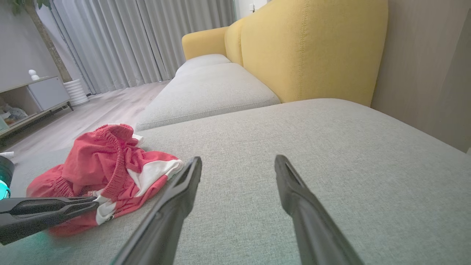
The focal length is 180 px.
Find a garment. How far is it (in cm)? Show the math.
Position in the image: (110, 165)
Opposite edges: (71, 149), (131, 212)
Span in the image = sqrt((131 - 71)**2 + (212 - 149)**2) = 87 px
Real span ~ 11.0 cm
Distance = focal length * real span / span in the image = 180 * 11.0 / 87 = 22.8 cm
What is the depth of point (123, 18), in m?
2.907
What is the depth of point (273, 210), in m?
0.204
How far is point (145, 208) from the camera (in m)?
0.224
